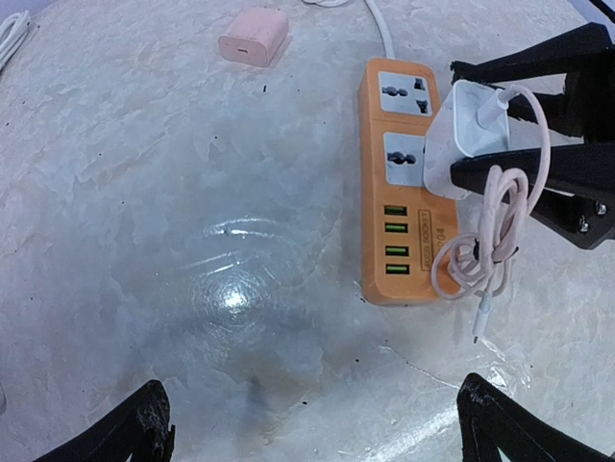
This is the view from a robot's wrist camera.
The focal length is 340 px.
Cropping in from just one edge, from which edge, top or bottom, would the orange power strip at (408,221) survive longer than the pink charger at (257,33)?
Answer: top
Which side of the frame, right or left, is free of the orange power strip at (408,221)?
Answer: left
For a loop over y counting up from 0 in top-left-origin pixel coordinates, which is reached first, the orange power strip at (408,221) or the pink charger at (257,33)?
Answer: the pink charger
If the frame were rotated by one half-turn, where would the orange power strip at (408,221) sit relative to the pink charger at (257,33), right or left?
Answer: left
